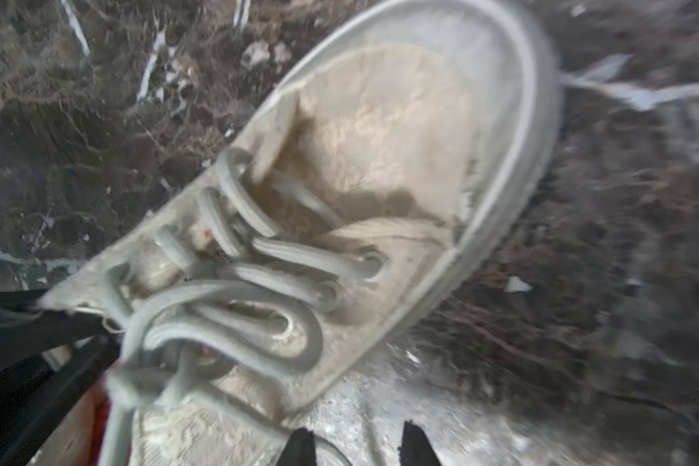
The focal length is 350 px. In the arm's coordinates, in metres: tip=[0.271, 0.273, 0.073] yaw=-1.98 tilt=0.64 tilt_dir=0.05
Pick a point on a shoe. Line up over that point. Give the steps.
Shoe: pixel (372, 184)
Spot straight below the gripper: (395, 386)
Offset right in the image ≈ 0.001 m
Offset up in the image ≈ 0.070 m
Image right, in the arm's axes = (cos(yaw), sin(yaw)) = (cos(-1.98), sin(-1.98)) = (-0.398, -0.917)
Image up, in the arm's axes = (-sin(yaw), cos(yaw)) = (0.917, -0.398)
Move = offset right × image right + offset up × image up = 0.001 × (-0.398, -0.917) + 0.070 × (0.917, -0.398) = (0.064, -0.029) m
New position = tip + move = (0.271, 0.273) + (0.064, -0.029) = (0.335, 0.244) m
Length of the move = √(0.064² + (-0.029)²) = 0.070 m
Lined up before the move (within 0.02 m)? 0.070 ≥ 0.02, so no
